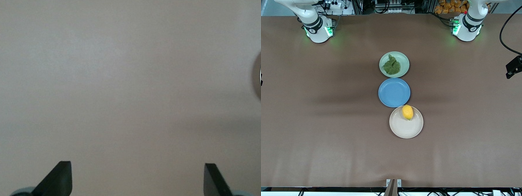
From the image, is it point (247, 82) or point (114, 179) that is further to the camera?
point (114, 179)

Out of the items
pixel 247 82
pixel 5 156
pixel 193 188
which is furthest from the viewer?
pixel 5 156

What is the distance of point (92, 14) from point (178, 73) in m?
0.28

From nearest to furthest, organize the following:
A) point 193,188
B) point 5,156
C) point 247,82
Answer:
point 247,82 → point 193,188 → point 5,156

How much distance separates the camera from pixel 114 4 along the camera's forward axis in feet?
1.99

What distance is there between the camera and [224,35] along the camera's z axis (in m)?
0.58

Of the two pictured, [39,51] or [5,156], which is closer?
[39,51]

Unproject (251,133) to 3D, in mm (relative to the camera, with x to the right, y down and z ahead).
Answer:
(337, 99, 601)

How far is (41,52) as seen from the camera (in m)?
0.64

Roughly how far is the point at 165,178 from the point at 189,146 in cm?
11.5

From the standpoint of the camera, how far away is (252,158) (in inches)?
23.96

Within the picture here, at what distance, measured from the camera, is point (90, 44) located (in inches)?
24.63

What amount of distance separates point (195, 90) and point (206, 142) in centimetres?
15.0

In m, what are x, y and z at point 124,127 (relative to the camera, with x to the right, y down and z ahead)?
(-0.016, 0.081, 0.641)

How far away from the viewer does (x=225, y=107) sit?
1.973 feet

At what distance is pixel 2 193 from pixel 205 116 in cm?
63.2

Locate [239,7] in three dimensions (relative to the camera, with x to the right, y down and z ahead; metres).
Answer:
(0.291, -0.243, 0.567)

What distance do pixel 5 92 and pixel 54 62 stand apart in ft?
0.55

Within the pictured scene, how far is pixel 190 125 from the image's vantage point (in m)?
0.62

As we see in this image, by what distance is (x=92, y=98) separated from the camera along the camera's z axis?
64.2 centimetres

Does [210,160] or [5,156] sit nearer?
[210,160]

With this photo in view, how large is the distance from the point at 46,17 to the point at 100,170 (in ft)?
1.48

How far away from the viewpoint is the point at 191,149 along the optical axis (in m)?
0.63
